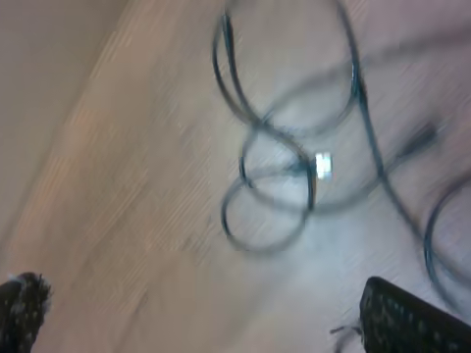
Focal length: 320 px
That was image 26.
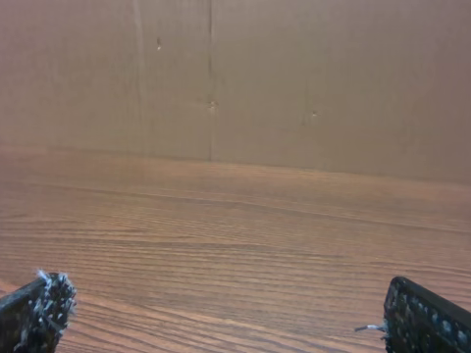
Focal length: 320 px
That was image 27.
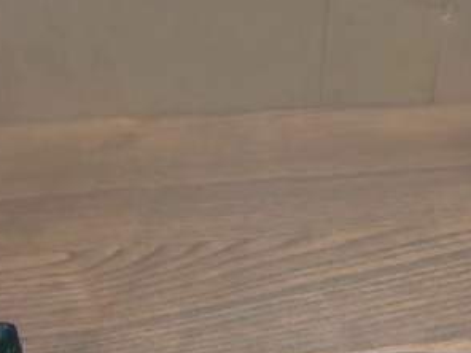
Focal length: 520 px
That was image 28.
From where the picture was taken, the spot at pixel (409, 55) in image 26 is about 11.4 inches away.
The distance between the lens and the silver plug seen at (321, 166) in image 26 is 12.8 inches.
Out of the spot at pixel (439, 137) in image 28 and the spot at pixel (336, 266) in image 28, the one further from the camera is the spot at pixel (439, 137) in image 28.
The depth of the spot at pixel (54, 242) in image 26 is 18.7 inches.
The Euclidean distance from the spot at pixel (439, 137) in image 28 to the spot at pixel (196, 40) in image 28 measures 11.6 inches.
